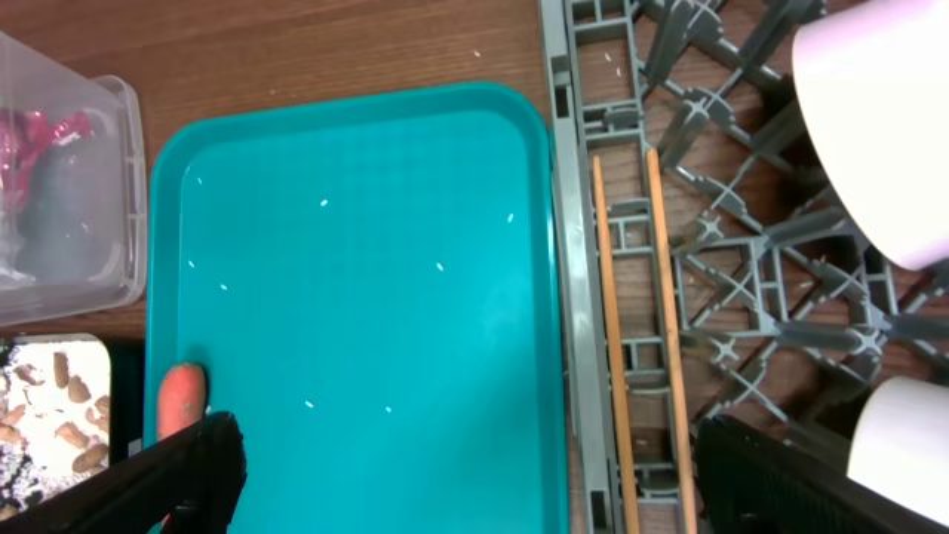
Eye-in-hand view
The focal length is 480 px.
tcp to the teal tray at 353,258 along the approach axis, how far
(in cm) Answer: The teal tray at 353,258 is 23.4 cm ahead.
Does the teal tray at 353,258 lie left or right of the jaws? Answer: Left!
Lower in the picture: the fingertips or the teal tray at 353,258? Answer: In the picture, the fingertips appear lower than the teal tray at 353,258.
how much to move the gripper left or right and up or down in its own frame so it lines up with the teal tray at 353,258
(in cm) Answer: Move 8.3 cm left and 6.4 cm down.
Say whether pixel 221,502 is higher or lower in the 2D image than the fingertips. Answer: Pixel 221,502 is lower in the 2D image.
